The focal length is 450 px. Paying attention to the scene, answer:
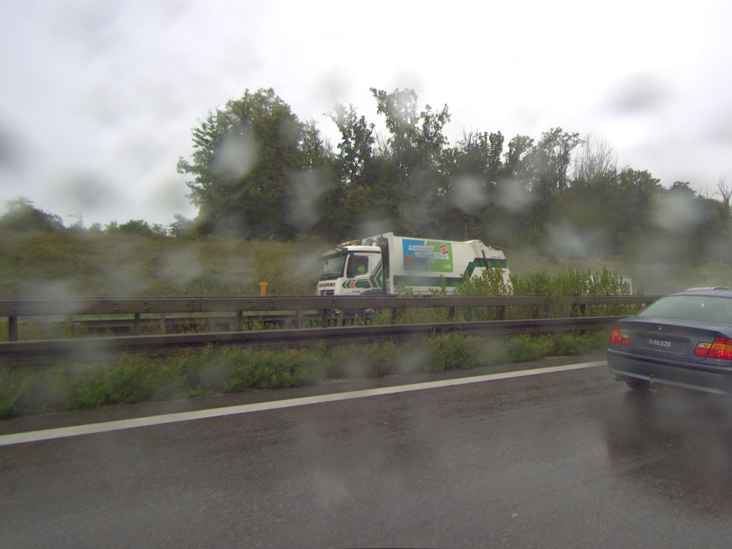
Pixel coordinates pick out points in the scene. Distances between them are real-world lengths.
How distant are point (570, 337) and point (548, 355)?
2.73ft

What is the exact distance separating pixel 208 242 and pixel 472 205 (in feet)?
158

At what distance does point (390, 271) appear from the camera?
59.0 ft

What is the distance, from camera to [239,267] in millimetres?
32654

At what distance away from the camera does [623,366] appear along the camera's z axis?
5.05 meters

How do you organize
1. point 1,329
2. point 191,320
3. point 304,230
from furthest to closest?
point 304,230 → point 191,320 → point 1,329

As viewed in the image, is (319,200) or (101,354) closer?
(101,354)

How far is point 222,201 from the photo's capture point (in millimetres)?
45630

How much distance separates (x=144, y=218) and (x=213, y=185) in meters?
10.4

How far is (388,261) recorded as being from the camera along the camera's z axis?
17982 millimetres

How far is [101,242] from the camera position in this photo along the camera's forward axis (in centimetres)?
3234

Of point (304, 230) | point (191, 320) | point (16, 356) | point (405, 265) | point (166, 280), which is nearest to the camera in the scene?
point (16, 356)

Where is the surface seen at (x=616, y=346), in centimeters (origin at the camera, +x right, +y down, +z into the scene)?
(297, 82, 516)

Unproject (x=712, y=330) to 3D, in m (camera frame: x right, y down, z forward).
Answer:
(3.63, 0.56, 4.50)

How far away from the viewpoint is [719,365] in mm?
4444

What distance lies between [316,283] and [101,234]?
15.7m

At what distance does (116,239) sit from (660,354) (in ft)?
117

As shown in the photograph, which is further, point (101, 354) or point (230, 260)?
point (230, 260)

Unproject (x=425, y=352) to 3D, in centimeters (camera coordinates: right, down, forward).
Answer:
(100, 127, 755)

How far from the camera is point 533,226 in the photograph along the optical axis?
7003 centimetres

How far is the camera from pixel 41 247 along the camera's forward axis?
28647 mm

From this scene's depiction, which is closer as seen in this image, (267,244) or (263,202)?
(267,244)

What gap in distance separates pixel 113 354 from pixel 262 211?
43261 mm
